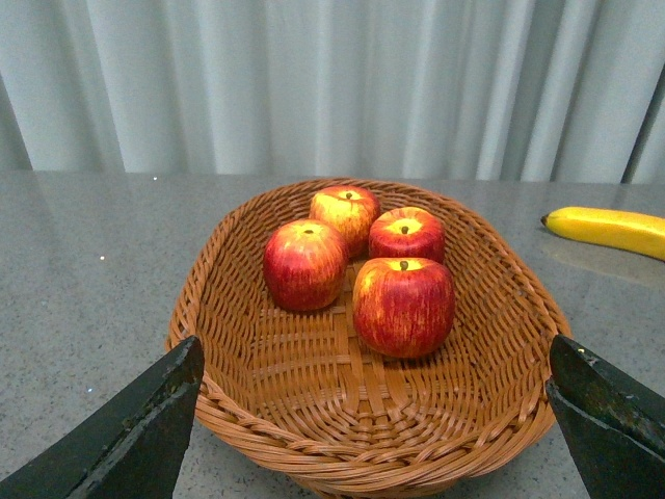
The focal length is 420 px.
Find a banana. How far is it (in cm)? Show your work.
Location: (638, 233)
Endpoints: (601, 245), (609, 209)
Span in the image = √((609 − 601)² + (245 − 209)²) = 37 px
Physical span ≈ 4.1 cm
Distance from the camera = focal length × physical span / span in the image = 420 × 4.1 / 37 = 46.5 cm
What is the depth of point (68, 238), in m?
0.47
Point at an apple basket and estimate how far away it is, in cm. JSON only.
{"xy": [340, 416], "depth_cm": 25.1}
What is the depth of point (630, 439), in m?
0.07
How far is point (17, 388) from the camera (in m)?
0.28
